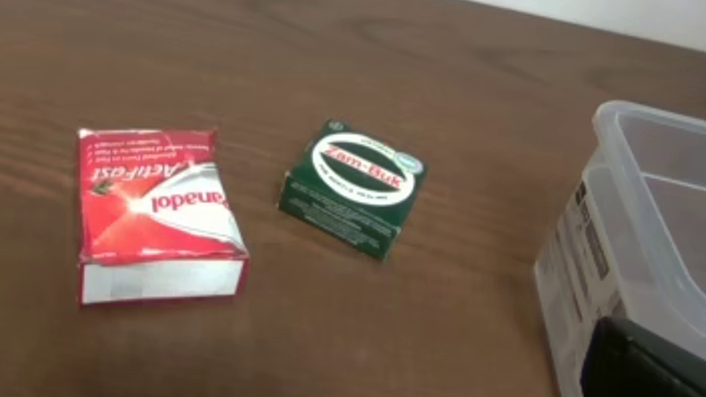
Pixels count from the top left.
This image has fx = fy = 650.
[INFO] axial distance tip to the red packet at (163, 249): 15 centimeters
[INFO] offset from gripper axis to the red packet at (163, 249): left: 4 centimeters, down: 9 centimeters
